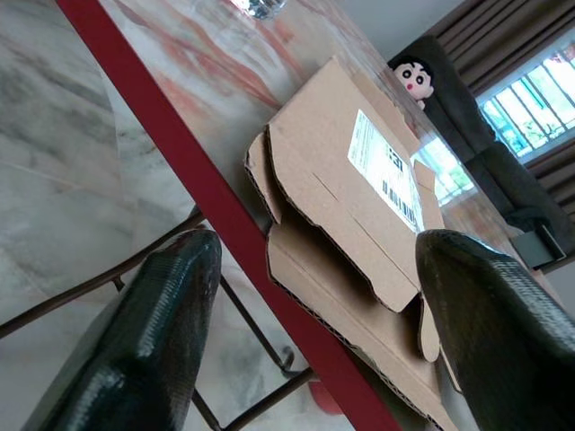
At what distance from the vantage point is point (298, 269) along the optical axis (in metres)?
0.13

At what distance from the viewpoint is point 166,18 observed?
19.2cm

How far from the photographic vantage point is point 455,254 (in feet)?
0.27

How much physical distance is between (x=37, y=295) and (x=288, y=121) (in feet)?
2.64

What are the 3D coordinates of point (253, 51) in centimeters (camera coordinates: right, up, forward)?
(-2.4, 11.1, 25.0)

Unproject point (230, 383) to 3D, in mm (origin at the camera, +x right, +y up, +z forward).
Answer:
(-148, -425, 919)

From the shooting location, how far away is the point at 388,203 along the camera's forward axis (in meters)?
0.22

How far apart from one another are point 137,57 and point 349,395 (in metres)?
0.16

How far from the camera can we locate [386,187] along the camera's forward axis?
24.1 centimetres

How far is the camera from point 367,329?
0.15m

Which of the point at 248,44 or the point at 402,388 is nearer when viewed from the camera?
the point at 402,388

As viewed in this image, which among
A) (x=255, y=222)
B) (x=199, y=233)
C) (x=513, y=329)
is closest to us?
(x=513, y=329)

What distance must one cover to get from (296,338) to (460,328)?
7.5 cm

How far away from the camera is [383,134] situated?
0.31m

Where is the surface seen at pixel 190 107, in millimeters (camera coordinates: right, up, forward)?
(-42, 46, 157)

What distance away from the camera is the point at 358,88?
0.34m

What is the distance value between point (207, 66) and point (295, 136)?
0.199ft

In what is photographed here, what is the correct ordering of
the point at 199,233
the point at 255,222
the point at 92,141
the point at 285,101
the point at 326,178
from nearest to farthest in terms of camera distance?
the point at 199,233 → the point at 255,222 → the point at 326,178 → the point at 285,101 → the point at 92,141

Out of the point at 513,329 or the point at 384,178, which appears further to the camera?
the point at 384,178

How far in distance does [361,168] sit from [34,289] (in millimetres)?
806

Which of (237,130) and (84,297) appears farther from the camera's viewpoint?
(84,297)

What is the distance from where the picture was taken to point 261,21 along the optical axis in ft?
0.99

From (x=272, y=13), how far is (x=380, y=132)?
0.13 metres
